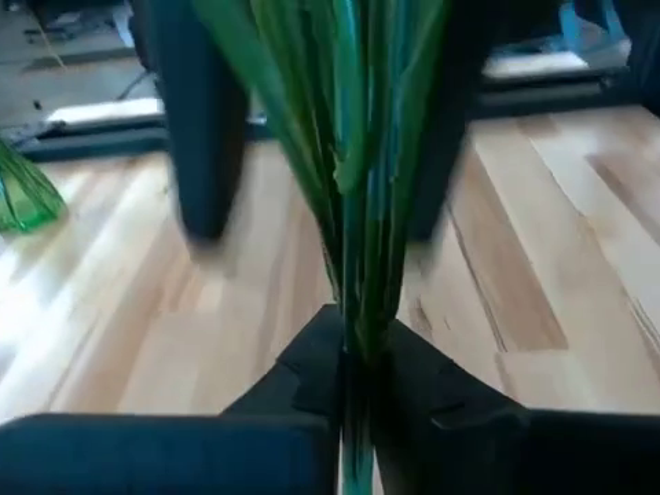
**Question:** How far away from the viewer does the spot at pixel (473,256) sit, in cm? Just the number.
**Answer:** 32.7

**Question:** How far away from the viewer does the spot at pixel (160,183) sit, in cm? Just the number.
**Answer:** 46.4

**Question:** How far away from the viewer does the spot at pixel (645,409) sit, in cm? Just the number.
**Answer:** 22.6

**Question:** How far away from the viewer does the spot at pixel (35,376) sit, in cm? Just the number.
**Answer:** 28.2

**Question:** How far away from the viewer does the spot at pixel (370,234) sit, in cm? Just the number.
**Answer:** 7.9

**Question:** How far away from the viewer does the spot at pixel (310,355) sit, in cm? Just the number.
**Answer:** 7.7

